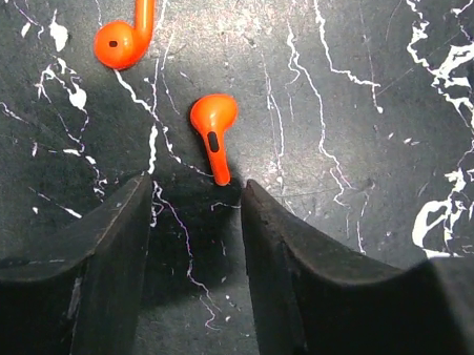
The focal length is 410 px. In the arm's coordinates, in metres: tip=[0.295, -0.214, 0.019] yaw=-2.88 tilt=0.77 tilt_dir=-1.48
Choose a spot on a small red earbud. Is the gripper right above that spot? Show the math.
Small red earbud: at (121, 44)
Spot straight below the gripper: (192, 183)
Error right in the picture ≈ -0.024 m
Error up in the picture ≈ 0.049 m
Picture right, in the arm's axes = (cos(yaw), sin(yaw)) = (cos(-2.88), sin(-2.88)) = (-0.966, -0.259)
Picture up, in the arm's axes = (-sin(yaw), cos(yaw)) = (0.259, -0.966)
Move = error right × picture right + error up × picture up = -0.024 × (-0.966, -0.259) + 0.049 × (0.259, -0.966) = (0.036, -0.041) m
New position = tip + move = (0.295, -0.214) + (0.036, -0.041) = (0.331, -0.255) m
Distance to move = √(0.036² + (-0.041)²) = 0.055 m
Lined up (within 0.02 m)? 0.055 ≥ 0.02, so no
